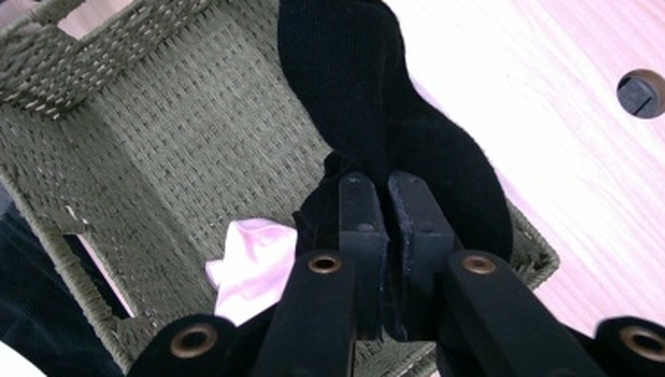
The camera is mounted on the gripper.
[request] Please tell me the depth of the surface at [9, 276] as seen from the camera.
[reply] approximately 40.8 cm
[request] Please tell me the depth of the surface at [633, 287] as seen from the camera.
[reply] approximately 34.1 cm
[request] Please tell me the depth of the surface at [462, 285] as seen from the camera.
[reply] approximately 6.7 cm
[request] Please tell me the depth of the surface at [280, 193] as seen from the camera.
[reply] approximately 37.7 cm
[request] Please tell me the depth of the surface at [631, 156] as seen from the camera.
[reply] approximately 35.5 cm
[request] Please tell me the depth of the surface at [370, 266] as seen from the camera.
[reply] approximately 8.0 cm
